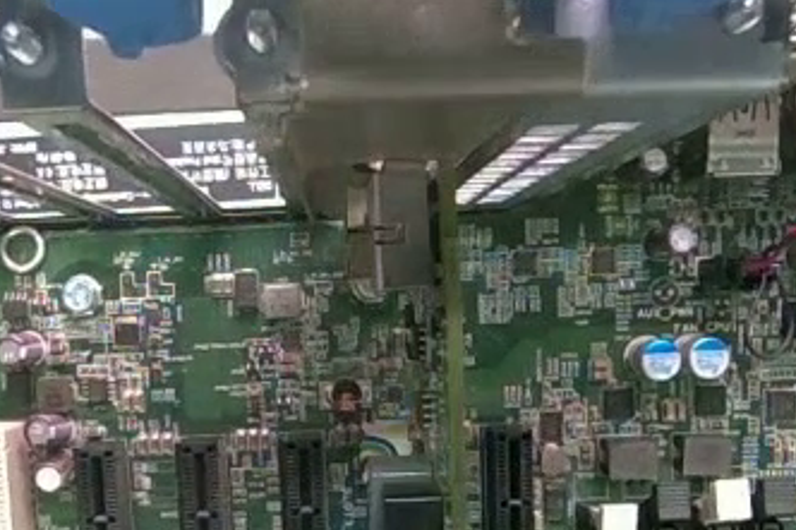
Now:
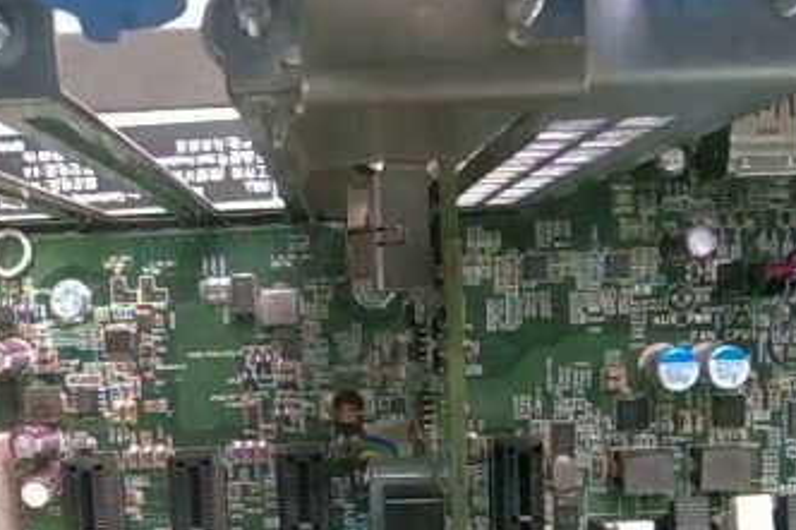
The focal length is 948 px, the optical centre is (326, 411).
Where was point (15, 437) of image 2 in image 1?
[30, 425]
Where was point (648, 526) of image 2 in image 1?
[632, 509]
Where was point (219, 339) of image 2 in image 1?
[223, 332]
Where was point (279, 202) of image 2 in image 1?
[281, 201]
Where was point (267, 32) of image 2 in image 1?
[273, 49]
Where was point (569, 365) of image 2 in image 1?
[557, 357]
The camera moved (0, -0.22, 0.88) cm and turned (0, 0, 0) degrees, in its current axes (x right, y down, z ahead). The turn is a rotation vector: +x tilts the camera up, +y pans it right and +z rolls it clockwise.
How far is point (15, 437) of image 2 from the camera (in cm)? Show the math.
In image 1: (30, 425)
Lens distortion: small
With the camera's turn undone = (30, 425) rotated by (0, 0, 0) degrees = (30, 425)
Shift in x = 30 - 15 = 15 px
Pixels from centre = 30 - 326 = -296 px
Depth = (focal length × move right - pixels from centre × move ahead) / shift = (948 × 0 - (-296) × 0.88) / 15 = (0 - (-260.48)) / 15 = 260.48 / 15 = 17.4 cm
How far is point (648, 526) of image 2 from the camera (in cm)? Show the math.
In image 1: (632, 509)
Lens distortion: small
With the camera's turn undone = (632, 509) rotated by (0, 0, 0) degrees = (632, 509)
Shift in y = 509 - 526 = -17 px
Pixels from centre = 509 - 411 = 98 px
Depth = (focal length × move down - pixels from centre × move ahead) / shift = (948 × (-0.22) - 98 × 0.88) / (-17) = (-208.56 - 86.24) / (-17) = -294.8 / (-17) = 17.3 cm
